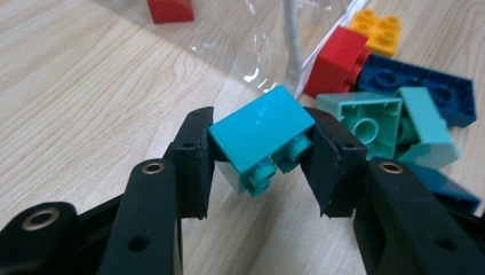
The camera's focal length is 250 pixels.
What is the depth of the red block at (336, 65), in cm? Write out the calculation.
True size ≈ 2.4 cm
Endpoints: (317, 56), (357, 75)
Size in pixels = √((357 − 317)² + (75 − 56)²) = 44 px
Distance = focal length × true size ÷ size in pixels = 250 × 2.4 ÷ 44 = 13.6 cm
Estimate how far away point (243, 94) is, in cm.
15.9
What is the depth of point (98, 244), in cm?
6.3
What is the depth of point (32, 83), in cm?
16.2
